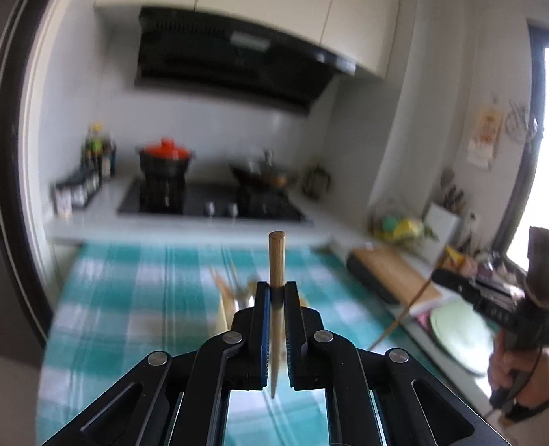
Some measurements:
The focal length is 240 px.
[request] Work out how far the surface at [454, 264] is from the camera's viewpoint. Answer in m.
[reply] 0.854
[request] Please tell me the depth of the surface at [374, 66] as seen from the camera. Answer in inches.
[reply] 34.7
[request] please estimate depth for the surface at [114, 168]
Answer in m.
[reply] 0.974
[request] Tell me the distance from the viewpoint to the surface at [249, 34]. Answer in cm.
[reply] 69.7
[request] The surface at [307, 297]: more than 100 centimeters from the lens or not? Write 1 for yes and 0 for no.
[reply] 0
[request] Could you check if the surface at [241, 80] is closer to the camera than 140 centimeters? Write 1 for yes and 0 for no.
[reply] 1
